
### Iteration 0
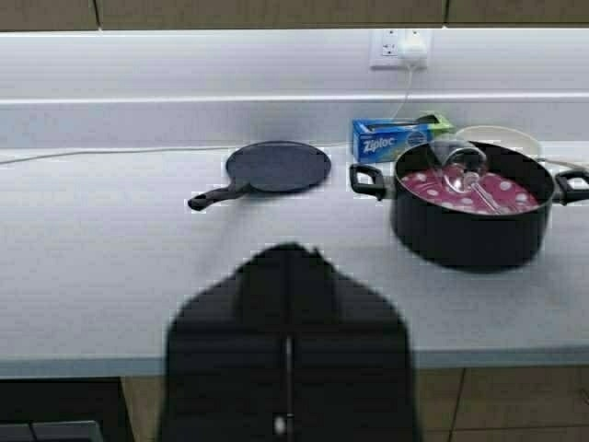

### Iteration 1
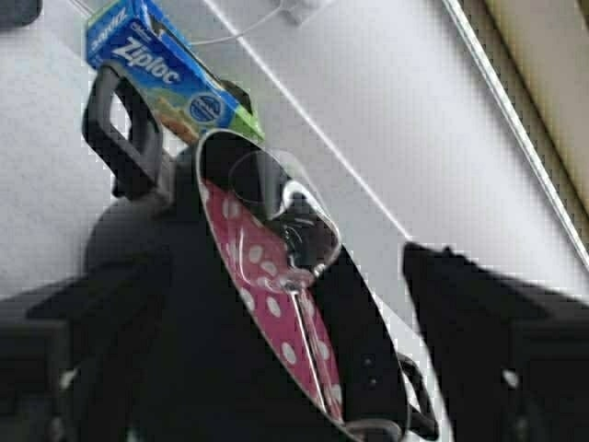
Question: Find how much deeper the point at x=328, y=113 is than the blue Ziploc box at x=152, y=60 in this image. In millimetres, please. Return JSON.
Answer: {"result_mm": 173}

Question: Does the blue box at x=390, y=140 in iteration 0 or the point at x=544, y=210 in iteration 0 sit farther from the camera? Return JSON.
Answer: {"result": "blue box at x=390, y=140 in iteration 0"}

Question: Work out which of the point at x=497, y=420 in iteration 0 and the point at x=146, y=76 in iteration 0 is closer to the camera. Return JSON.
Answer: {"result": "point at x=497, y=420 in iteration 0"}

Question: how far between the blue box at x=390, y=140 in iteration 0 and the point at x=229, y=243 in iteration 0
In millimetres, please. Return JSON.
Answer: {"result_mm": 393}

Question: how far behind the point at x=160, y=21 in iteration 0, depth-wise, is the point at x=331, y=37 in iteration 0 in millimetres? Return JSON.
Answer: {"result_mm": 337}

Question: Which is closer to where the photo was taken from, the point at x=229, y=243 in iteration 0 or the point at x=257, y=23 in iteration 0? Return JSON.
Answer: {"result": "point at x=257, y=23 in iteration 0"}

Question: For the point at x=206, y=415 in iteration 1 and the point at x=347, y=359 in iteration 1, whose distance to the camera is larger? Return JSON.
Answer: {"result": "point at x=347, y=359 in iteration 1"}

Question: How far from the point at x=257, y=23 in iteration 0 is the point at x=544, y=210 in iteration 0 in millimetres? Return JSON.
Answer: {"result_mm": 460}

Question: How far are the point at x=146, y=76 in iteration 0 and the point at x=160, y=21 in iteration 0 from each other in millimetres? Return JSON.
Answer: {"result_mm": 373}

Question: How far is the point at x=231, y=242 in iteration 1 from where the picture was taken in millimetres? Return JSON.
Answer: {"result_mm": 429}

